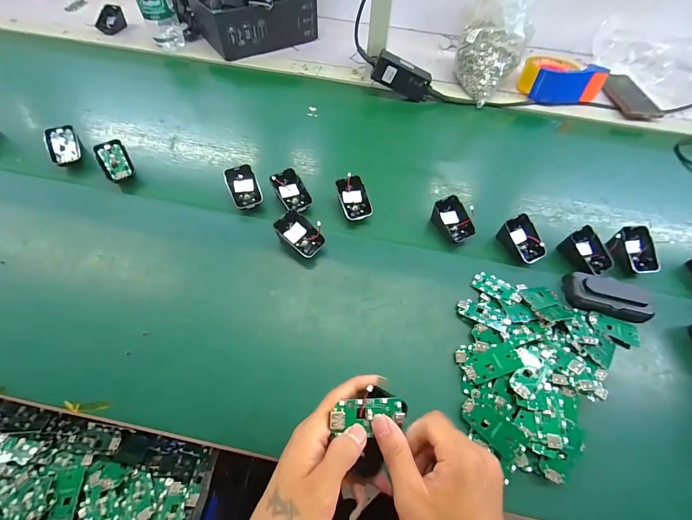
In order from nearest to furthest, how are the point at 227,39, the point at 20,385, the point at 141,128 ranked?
the point at 20,385 → the point at 141,128 → the point at 227,39

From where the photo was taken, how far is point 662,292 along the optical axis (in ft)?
1.551

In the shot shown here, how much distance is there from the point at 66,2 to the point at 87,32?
20.8cm

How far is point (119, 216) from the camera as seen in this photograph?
49.5 centimetres

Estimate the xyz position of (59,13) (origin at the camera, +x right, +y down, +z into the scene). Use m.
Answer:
(-0.735, -0.632, 0.827)

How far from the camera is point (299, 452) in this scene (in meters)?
0.242

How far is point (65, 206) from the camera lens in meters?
0.503

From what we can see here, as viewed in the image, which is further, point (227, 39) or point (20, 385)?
point (227, 39)

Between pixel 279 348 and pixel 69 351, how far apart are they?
0.254 meters

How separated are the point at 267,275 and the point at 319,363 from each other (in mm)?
140

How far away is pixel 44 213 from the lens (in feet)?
1.623

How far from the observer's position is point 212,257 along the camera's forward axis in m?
0.463

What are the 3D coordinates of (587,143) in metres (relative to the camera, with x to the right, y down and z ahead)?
(0.579, -0.280, 0.773)

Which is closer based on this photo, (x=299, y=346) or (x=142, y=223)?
(x=299, y=346)

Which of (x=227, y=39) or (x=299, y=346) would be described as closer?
(x=299, y=346)

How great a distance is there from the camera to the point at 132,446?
1.426ft

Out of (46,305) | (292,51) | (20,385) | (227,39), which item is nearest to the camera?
(20,385)

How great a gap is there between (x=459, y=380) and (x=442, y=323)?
7.4 centimetres

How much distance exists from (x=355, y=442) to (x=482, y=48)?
2.431 ft

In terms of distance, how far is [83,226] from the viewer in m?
0.480

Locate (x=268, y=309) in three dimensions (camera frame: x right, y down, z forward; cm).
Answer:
(-10.2, 6.6, 42.7)

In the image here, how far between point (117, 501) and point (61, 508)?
64mm

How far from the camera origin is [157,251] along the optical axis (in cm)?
46.4
